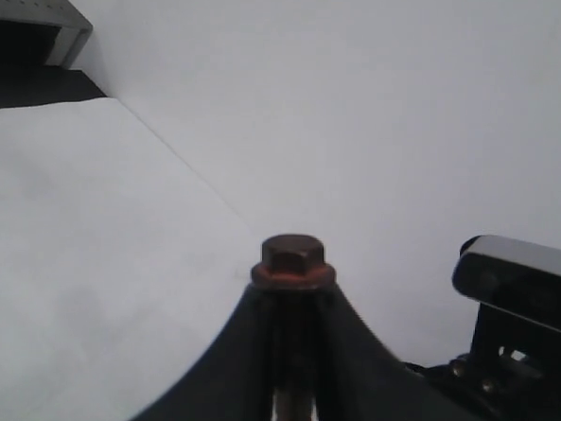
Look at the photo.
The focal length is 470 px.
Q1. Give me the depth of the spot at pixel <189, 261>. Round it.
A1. roughly 0.56m

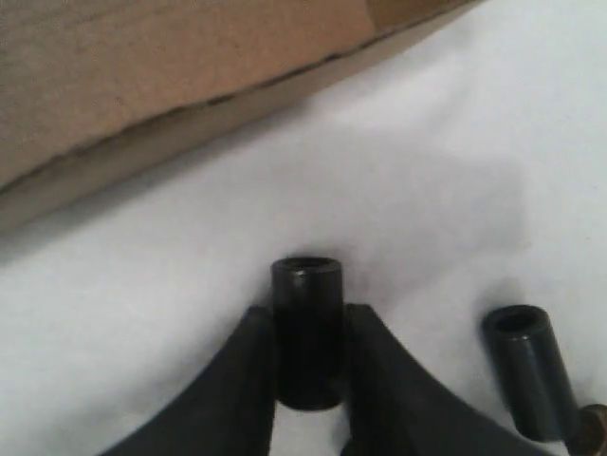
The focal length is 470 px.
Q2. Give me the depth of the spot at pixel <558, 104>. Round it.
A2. roughly 0.14m

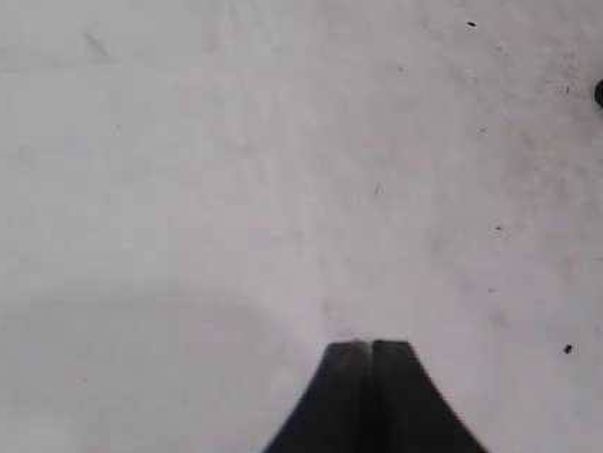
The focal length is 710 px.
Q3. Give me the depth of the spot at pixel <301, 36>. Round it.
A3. roughly 0.31m

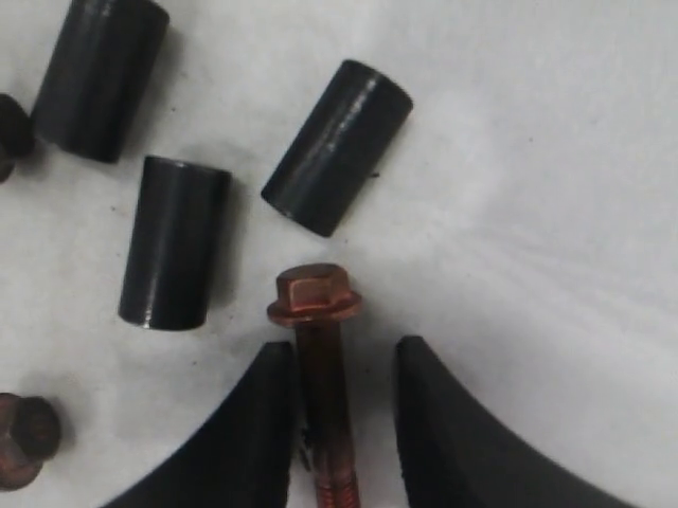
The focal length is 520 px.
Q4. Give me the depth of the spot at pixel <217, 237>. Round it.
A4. roughly 0.11m

